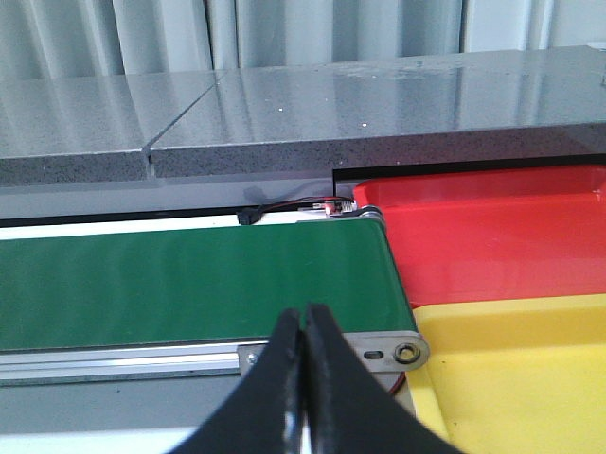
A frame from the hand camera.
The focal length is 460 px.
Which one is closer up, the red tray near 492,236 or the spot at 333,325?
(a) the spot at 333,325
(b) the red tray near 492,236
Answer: a
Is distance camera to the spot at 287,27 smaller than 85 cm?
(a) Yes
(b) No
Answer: b
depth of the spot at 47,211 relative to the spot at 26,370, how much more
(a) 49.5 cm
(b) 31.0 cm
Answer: b
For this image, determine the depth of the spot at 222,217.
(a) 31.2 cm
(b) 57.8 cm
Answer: b
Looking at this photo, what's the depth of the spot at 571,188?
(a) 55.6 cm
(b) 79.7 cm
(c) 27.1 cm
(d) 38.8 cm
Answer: a
